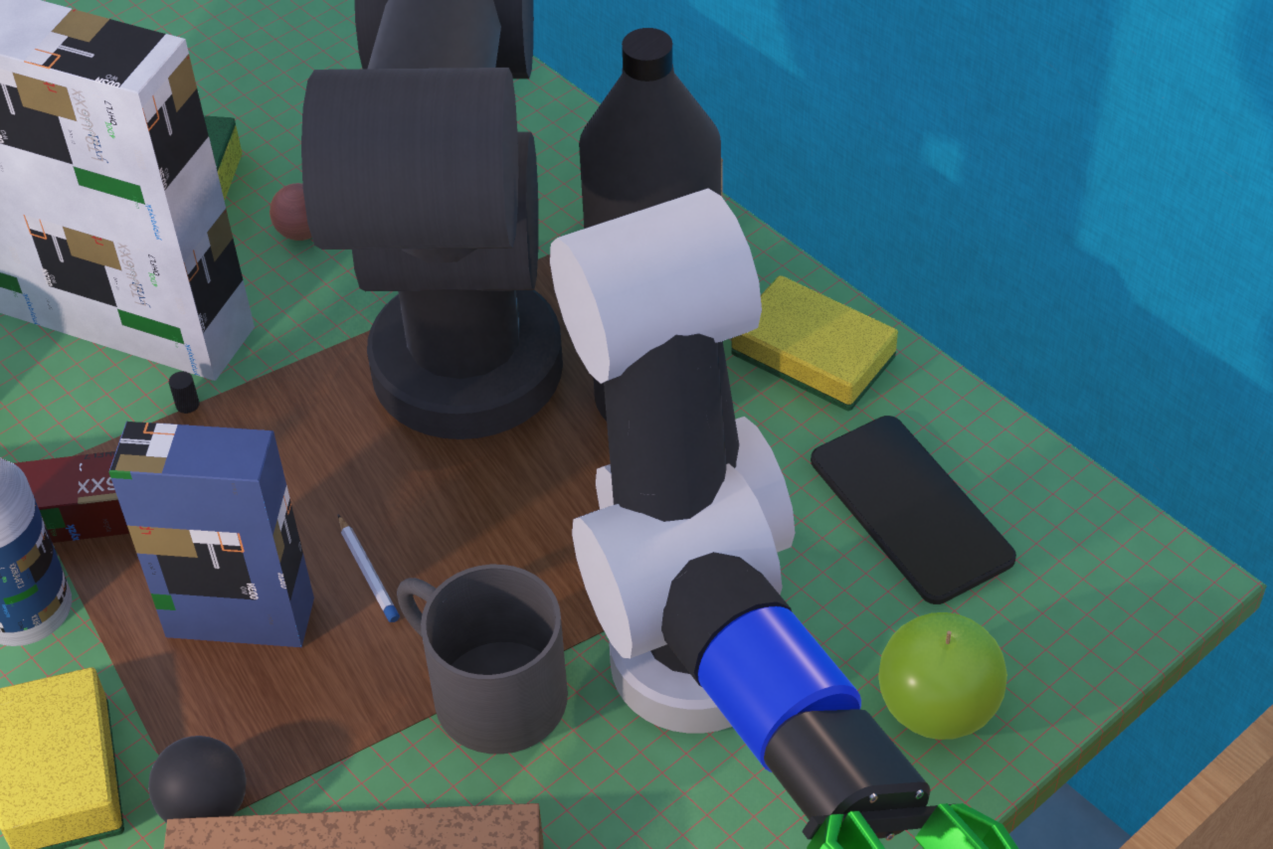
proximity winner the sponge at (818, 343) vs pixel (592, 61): sponge at (818, 343)
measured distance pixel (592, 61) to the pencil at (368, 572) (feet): 3
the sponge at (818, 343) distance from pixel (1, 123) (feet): 2
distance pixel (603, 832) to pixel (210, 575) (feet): 1
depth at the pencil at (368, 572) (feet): 4
